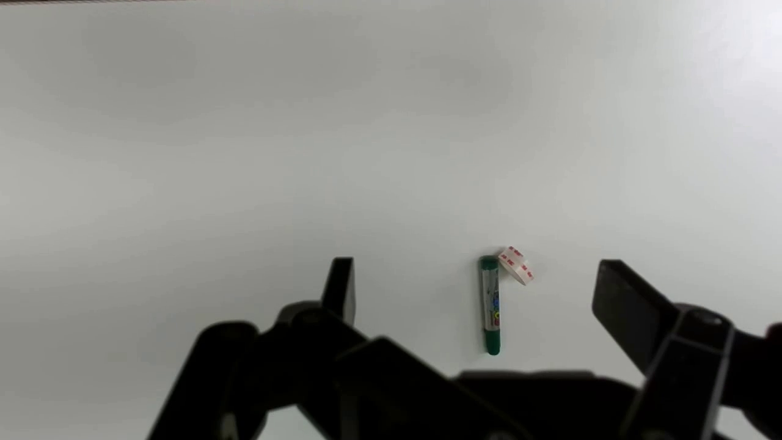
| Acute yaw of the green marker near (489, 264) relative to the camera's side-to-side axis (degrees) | 84° |
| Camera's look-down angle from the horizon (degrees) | 75° |
